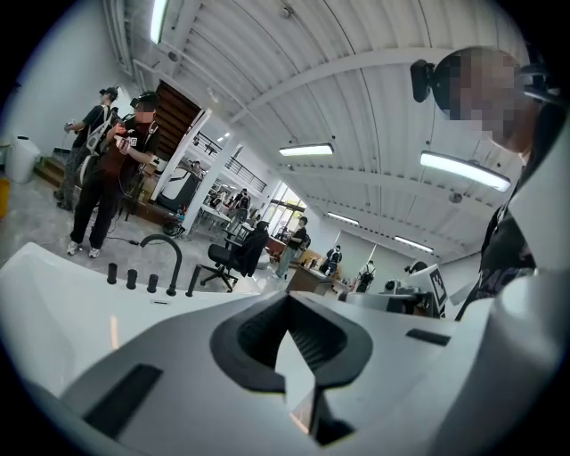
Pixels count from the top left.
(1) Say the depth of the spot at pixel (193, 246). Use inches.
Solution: 89.1 in
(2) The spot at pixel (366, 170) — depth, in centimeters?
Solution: 207.7 cm
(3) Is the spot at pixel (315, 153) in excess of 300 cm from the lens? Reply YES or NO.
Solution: NO
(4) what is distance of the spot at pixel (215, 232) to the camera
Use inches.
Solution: 118.7 in
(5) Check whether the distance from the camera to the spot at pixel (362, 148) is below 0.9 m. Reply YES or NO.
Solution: NO
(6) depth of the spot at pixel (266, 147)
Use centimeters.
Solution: 305.0 cm
